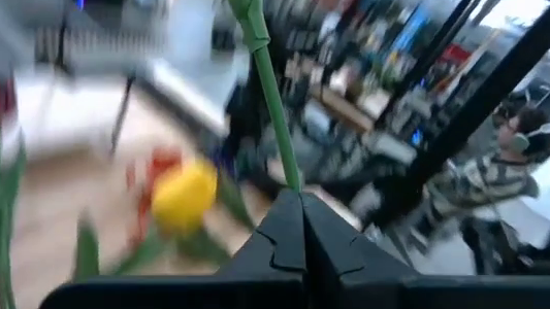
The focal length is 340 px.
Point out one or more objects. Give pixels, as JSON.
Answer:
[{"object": "green flower stem", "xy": [268, 75]}]

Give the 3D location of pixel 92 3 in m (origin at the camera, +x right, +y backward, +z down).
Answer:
(-1.796, -3.218, -1.487)

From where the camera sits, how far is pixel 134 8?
3863mm

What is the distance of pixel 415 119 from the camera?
2.374 meters

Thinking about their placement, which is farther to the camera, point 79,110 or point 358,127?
point 358,127

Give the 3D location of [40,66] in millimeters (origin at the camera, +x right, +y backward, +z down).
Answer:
(-489, -683, -184)

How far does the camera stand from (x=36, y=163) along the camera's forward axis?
1.765 ft

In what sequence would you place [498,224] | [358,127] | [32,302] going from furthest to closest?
[358,127]
[498,224]
[32,302]

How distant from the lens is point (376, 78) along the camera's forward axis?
1.959 m

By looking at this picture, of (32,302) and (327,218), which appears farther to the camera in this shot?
(32,302)

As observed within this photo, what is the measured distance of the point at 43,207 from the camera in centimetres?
48.4

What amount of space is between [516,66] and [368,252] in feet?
1.772

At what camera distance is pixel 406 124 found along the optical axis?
2267 millimetres

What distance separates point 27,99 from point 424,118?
93.69 inches

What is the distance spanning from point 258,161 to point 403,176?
1.138ft

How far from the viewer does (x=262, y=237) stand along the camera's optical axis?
0.073 m

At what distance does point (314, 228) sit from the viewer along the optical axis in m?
0.082
